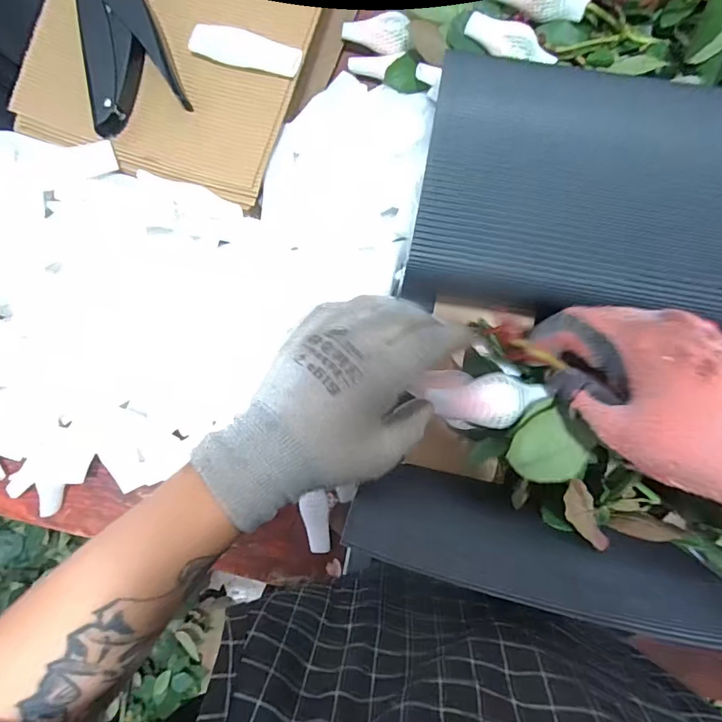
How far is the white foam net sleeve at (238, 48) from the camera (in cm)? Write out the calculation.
Edge pixels: (190, 36), (301, 63)
Actual size ≈ 8.9 cm
Size in the image = √((301 − 190)² + (63 − 36)²) = 114 px
Focal length ≈ 480 px
Depth = focal length × actual size ÷ size in the image = 480 × 8.9 ÷ 114 = 37.5 cm
